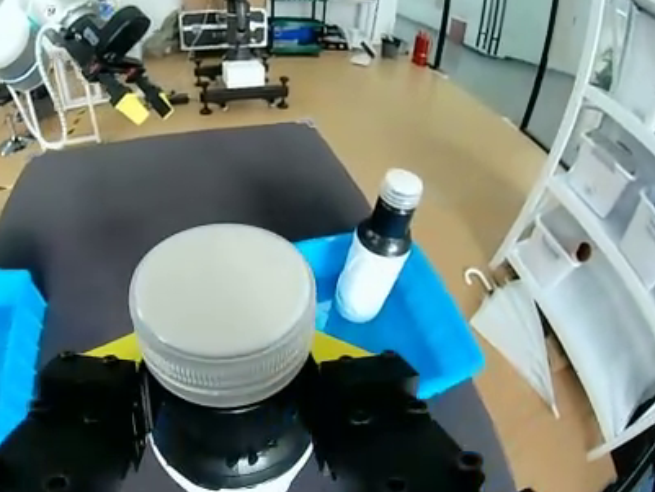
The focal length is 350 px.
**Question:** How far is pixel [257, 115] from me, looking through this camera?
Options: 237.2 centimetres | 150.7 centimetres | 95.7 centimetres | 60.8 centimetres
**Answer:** 237.2 centimetres

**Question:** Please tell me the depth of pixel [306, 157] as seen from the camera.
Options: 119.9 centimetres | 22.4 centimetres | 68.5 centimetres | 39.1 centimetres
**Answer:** 68.5 centimetres

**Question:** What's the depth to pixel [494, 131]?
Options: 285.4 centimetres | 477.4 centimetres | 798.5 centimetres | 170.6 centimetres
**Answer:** 285.4 centimetres

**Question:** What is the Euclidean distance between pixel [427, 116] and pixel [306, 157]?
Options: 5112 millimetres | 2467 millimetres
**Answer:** 2467 millimetres

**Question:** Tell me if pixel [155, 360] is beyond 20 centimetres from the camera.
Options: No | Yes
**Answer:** No

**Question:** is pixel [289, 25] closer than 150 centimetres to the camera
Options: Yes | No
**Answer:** No

